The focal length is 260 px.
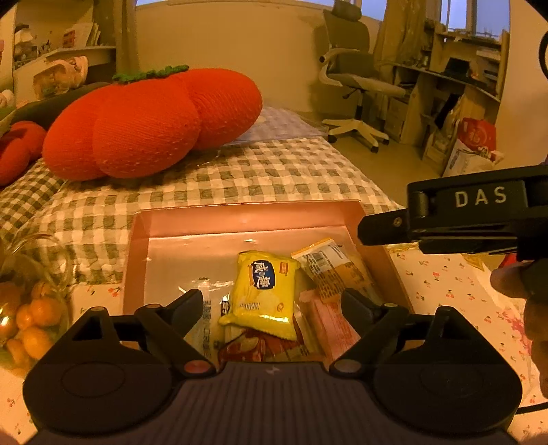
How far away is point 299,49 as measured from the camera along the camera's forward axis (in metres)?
1.65

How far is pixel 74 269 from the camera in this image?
0.24 m

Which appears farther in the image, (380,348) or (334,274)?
(334,274)

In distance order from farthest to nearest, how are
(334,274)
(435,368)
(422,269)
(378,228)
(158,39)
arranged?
(158,39)
(422,269)
(334,274)
(378,228)
(435,368)

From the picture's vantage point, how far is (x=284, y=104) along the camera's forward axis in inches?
76.93

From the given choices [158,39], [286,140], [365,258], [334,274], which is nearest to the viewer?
[334,274]

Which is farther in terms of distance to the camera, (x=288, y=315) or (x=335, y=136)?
(x=335, y=136)

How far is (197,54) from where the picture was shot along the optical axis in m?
1.55

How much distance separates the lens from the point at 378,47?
1602 millimetres

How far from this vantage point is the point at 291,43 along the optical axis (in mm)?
1611

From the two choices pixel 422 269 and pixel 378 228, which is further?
pixel 422 269

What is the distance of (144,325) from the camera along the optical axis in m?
0.08

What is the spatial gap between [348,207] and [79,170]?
13.08 inches

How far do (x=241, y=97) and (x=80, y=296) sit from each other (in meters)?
0.33

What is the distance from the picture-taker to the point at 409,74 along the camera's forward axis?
5.404ft

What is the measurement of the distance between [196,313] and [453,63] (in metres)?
2.52

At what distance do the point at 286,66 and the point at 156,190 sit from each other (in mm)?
1948

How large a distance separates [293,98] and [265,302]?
6.876 feet

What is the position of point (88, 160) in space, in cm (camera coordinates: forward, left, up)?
(23.0, 21.1, 8.3)

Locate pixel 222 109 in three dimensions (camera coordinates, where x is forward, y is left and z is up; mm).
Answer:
(283, 60, 150)

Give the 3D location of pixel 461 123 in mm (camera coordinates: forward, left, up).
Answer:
(1167, -1199, 693)

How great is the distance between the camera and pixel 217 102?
0.28 metres

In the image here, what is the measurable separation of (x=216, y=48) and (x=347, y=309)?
208.7 cm
